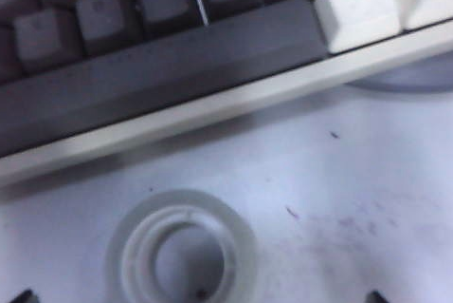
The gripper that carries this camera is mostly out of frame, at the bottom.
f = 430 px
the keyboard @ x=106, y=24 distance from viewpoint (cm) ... 12.5
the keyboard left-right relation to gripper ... left
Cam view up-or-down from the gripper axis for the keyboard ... up
